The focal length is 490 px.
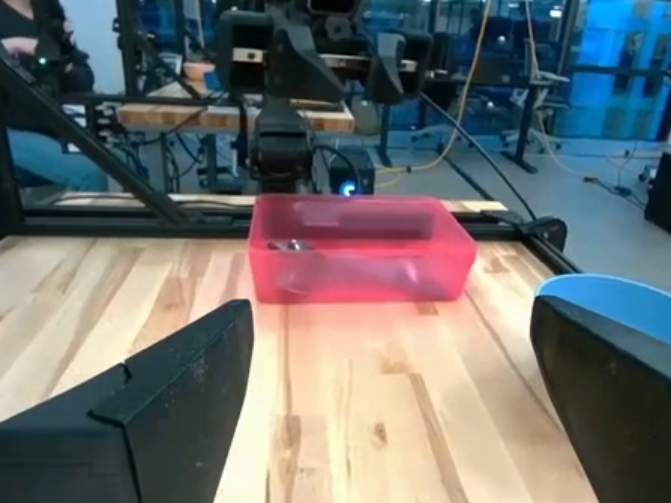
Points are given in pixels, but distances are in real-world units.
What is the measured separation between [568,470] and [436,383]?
0.122m

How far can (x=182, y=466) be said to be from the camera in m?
0.075

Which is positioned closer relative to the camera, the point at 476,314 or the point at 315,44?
the point at 315,44

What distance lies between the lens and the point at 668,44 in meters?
4.392

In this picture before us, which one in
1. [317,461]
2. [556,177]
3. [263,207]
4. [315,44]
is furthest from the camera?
[556,177]

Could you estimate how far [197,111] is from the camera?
1629mm

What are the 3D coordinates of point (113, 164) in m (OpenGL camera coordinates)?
(-0.287, 0.113, -0.642)

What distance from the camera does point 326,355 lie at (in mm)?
462

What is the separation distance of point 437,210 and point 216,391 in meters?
0.623

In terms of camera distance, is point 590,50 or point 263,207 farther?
point 590,50

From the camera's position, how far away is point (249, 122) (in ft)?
5.310

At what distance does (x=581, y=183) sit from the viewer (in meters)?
4.038

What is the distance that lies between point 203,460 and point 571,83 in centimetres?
528.8

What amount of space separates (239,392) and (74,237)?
26.31 inches

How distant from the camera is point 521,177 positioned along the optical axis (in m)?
4.151

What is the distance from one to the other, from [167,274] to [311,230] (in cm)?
20.3

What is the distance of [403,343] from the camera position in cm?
48.3

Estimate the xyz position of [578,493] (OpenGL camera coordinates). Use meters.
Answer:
(0.170, -0.169, -0.334)

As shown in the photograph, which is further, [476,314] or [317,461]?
[476,314]

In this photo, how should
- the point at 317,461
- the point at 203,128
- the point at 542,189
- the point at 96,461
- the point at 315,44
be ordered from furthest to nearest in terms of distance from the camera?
the point at 542,189, the point at 203,128, the point at 315,44, the point at 317,461, the point at 96,461

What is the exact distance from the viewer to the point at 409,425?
384mm

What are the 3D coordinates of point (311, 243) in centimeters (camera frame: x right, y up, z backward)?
(-3.3, 1.1, -69.1)

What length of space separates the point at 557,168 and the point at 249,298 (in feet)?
15.016
